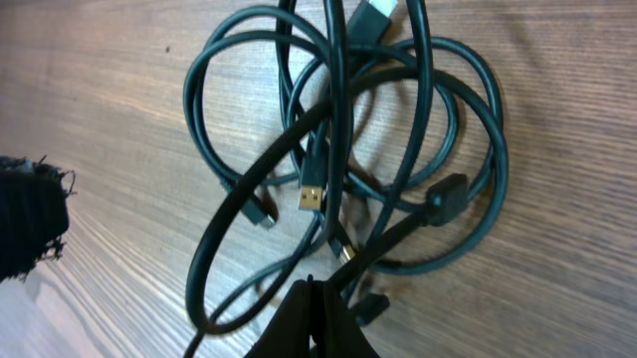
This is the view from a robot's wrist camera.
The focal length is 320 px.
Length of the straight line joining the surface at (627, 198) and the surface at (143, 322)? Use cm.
They're about 34.9cm apart.

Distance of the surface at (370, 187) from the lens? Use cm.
Somewhere near 18.0cm.

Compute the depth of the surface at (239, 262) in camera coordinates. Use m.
I'd say 0.236m.

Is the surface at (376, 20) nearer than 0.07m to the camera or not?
no

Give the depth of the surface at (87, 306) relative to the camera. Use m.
Depth: 0.342m.

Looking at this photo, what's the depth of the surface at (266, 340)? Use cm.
6.0cm or so.

